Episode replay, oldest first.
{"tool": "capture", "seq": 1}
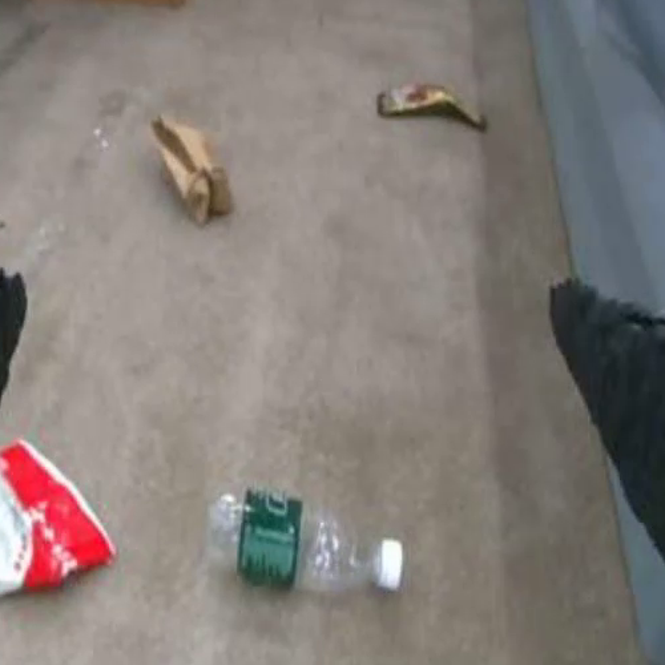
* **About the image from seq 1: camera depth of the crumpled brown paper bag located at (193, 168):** 99.6 centimetres
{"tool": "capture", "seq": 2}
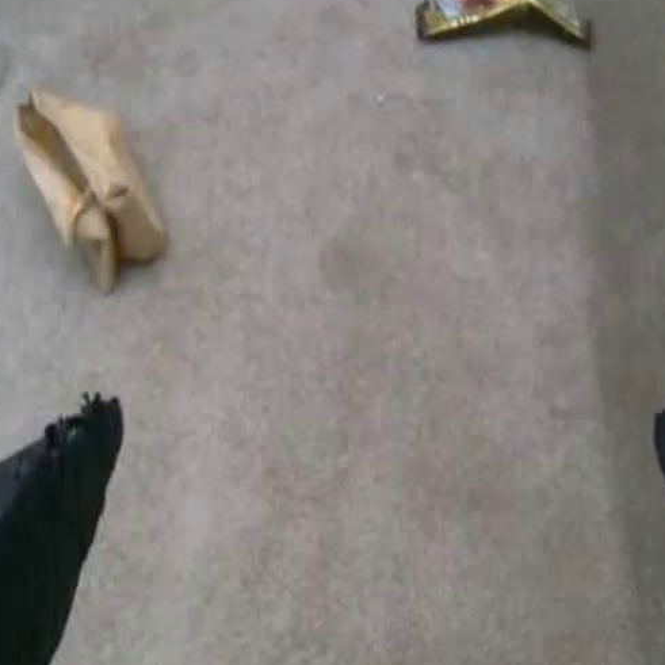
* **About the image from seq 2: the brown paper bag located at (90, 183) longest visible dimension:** 16.1 centimetres
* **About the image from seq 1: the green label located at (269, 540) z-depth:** 57.7 centimetres
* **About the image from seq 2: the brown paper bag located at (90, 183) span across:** 9.0 centimetres
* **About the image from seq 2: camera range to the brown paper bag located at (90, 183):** 55.8 centimetres
